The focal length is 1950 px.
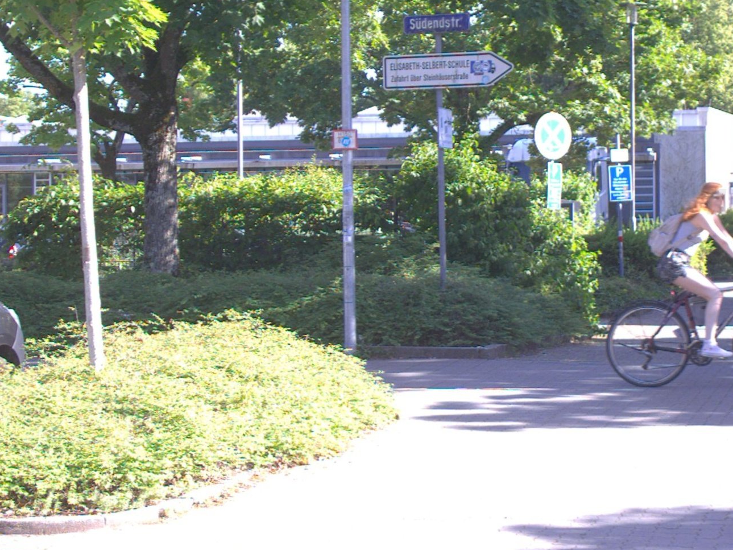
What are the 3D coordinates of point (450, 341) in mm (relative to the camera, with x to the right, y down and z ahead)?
(835, 657, 19418)

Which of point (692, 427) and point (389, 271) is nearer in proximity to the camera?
point (692, 427)

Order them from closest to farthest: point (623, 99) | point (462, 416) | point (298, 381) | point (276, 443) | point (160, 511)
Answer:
point (160, 511) → point (276, 443) → point (298, 381) → point (462, 416) → point (623, 99)

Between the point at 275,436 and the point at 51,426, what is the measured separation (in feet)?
5.06

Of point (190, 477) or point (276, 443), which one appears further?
point (276, 443)

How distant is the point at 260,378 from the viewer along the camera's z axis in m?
12.9

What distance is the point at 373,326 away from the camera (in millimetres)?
19370

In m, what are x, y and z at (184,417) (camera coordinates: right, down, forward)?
(-1.08, 0.84, 11.58)

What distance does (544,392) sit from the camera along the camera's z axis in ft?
53.6

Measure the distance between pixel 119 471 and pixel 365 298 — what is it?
8.39 metres

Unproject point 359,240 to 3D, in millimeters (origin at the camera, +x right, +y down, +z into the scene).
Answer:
(-89, -402, 23015)

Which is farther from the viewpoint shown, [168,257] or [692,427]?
[168,257]

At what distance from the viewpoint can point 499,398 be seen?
51.8ft

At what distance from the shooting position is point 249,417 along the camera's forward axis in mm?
12176

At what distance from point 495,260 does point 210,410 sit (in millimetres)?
11275

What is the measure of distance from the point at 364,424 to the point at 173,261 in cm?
914

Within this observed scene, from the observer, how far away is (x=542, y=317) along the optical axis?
67.8 ft

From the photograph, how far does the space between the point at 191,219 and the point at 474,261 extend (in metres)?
3.27

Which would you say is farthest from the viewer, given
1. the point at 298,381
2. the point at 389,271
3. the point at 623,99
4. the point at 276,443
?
the point at 623,99

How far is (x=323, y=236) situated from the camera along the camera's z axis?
23.0 meters

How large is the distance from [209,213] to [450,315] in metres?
4.85

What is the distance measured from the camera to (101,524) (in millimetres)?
10373

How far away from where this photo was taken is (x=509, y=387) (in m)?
16.7
